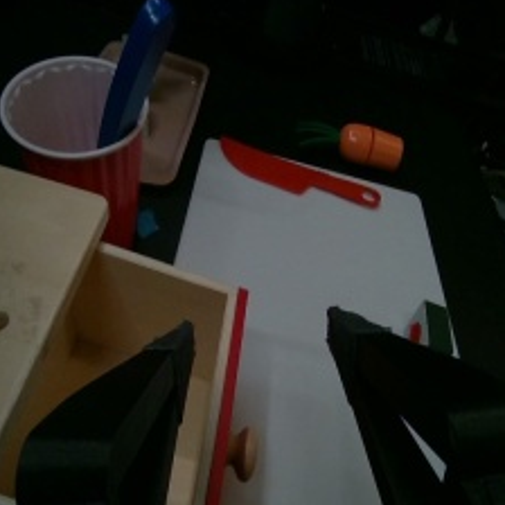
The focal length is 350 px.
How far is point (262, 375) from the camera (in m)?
0.273
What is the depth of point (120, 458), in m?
0.075
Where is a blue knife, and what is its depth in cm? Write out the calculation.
Position in the image: (138, 61)
Edges: (117, 65), (151, 79)
Size in pixels = √((151 − 117)² + (79 − 65)²) = 37 px
Physical size ≈ 2.0 cm
Distance = focal length × physical size ÷ size in pixels = 350 × 2.0 ÷ 37 = 18.9 cm
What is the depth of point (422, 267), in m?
0.362
